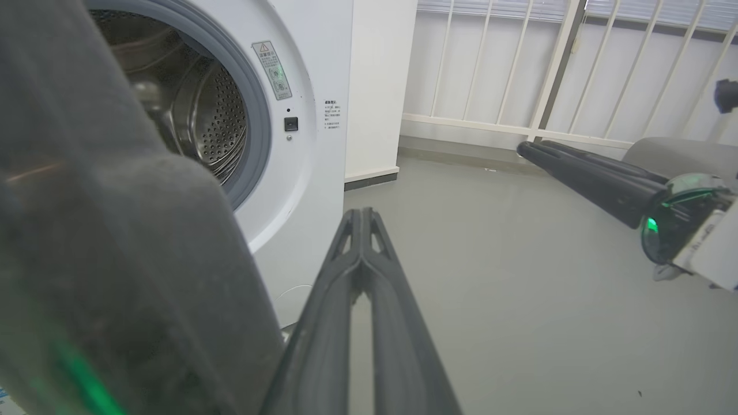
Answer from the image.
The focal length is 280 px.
Query: From the camera, how far is the surface at (341, 74) (inches)?
Result: 17.3 inches
Query: Please tell me the depth of the surface at (270, 41) as seen from the camera. (in inches)
Result: 15.1 inches
Query: Which is the closer of the two, the surface at (282, 61) or the surface at (482, 342)?
Result: The surface at (282, 61)
